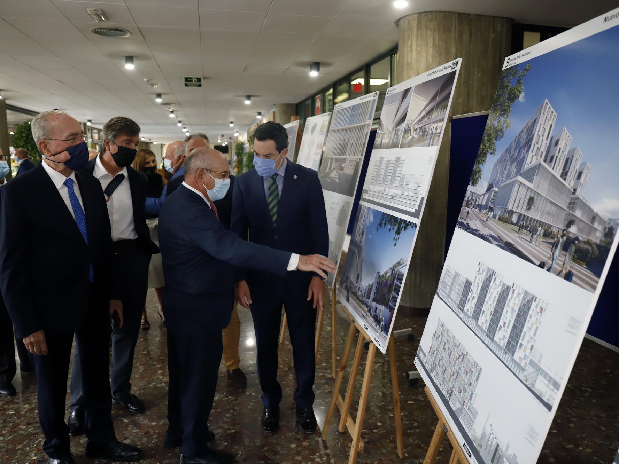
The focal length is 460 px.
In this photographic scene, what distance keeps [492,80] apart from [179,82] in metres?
6.41

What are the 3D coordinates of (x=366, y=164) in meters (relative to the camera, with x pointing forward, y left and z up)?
(4.17, -0.52, 0.61)

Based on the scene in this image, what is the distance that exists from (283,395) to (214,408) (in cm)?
48

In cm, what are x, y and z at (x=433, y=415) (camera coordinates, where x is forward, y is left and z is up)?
(295, -81, -119)

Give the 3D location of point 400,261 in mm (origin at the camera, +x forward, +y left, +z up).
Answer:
(2069, -415, -135)

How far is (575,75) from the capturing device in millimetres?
1124

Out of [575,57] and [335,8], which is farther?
[335,8]

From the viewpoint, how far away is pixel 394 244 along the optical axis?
7.05ft

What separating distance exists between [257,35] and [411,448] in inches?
196

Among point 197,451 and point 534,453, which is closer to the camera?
point 534,453

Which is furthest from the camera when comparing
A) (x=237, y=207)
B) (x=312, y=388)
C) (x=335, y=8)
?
(x=335, y=8)

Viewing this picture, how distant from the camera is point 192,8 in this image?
4.67 meters

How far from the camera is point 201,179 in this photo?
223 cm

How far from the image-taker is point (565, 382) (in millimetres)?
972

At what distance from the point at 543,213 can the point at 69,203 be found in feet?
6.73

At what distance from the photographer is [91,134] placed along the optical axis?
20712mm

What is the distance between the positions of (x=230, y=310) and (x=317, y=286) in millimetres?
567

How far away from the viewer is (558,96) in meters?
1.18

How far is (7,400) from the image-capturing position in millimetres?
3200

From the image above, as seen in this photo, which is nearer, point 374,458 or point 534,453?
point 534,453

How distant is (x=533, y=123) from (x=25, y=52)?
294 inches

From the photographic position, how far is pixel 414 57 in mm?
4720

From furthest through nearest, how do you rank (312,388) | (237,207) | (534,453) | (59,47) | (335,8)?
(59,47), (335,8), (312,388), (237,207), (534,453)
